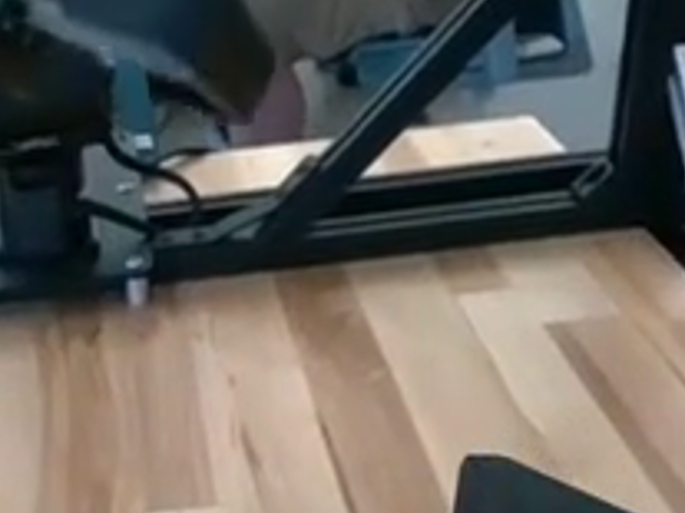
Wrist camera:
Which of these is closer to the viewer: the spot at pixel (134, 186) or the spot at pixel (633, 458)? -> The spot at pixel (633, 458).
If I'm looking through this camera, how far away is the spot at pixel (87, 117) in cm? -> 60.2 cm.
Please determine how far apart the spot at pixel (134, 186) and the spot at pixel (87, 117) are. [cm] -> 8.3 cm.
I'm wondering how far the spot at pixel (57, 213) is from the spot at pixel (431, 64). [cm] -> 22.4 cm.
